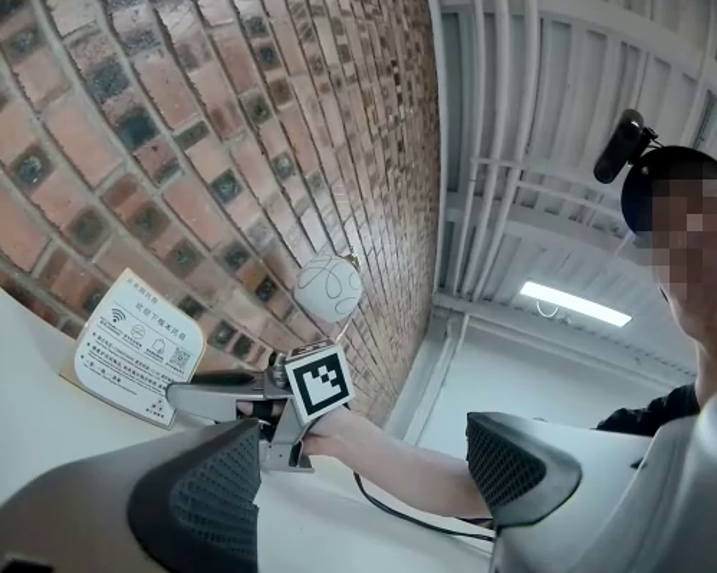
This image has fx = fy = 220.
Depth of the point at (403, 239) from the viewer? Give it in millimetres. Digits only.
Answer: 1074
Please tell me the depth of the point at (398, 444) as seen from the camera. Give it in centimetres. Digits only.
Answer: 23.1
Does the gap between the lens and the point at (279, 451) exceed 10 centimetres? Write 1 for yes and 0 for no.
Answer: 1
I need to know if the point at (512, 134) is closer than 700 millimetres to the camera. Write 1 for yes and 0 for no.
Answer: 0
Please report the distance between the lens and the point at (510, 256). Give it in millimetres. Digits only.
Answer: 2216
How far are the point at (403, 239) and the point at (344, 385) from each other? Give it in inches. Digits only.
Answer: 37.4
